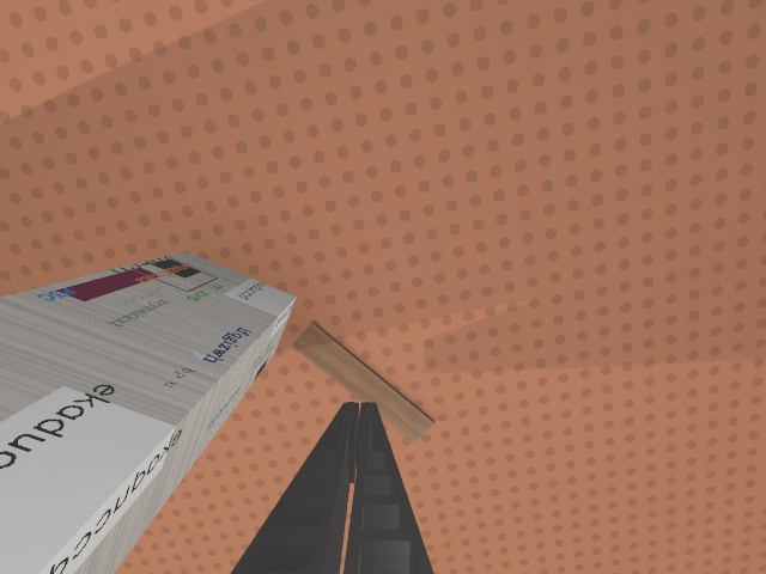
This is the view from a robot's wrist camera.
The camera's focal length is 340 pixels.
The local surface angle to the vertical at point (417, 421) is 90 degrees.
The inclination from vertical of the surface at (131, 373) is 0 degrees.
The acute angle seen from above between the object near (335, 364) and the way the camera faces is 50 degrees.
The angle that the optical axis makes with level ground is 76 degrees.
